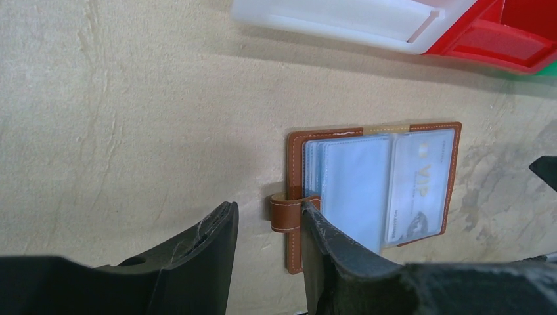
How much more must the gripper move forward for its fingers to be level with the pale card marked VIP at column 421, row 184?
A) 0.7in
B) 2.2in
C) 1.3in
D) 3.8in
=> B
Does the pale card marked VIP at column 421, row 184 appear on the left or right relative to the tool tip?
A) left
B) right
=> B
